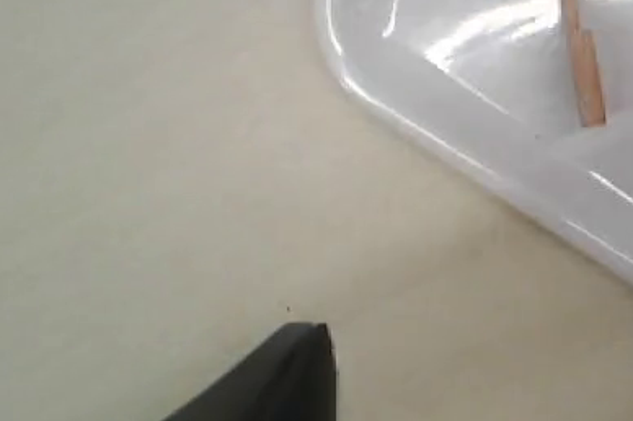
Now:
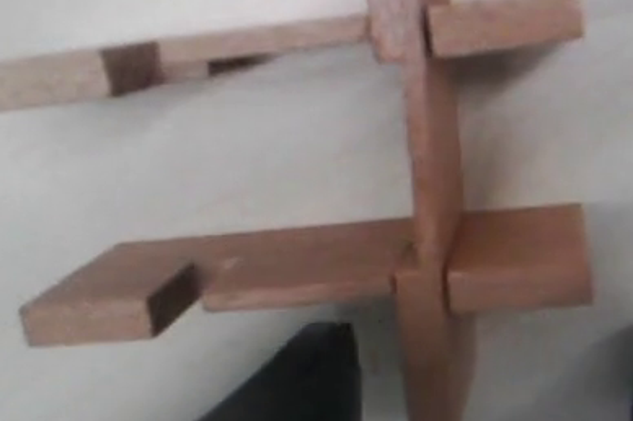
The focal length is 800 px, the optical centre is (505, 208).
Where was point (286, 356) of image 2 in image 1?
on the gripper
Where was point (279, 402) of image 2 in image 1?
on the gripper
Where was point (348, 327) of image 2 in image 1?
on the gripper
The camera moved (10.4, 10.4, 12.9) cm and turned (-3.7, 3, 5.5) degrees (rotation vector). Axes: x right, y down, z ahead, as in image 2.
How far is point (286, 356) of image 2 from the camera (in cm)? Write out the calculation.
Match in image 1: it moves with the camera, so can't triangulate
Estimated depth: about 10.3 cm
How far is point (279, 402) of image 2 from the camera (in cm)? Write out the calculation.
Match in image 1: it moves with the camera, so can't triangulate
Estimated depth: about 9.0 cm
